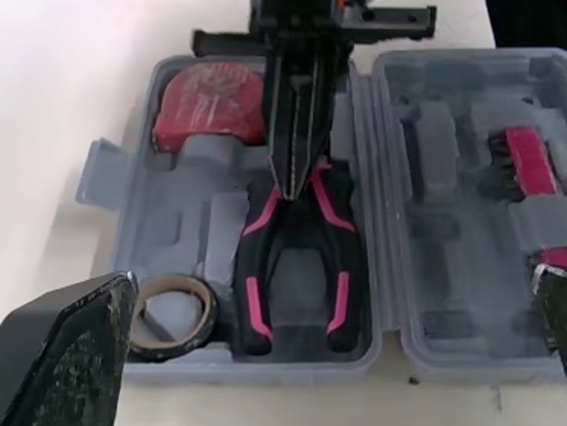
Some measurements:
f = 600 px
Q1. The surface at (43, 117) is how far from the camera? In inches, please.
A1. 14.0 in.

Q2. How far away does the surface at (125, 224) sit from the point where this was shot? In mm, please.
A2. 280 mm.

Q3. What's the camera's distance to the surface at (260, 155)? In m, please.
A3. 0.307 m.

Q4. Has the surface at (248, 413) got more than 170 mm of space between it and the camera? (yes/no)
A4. Yes.

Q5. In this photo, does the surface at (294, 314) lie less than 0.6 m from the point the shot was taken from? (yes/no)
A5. Yes.

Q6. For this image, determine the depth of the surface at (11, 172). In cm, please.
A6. 32.7 cm.

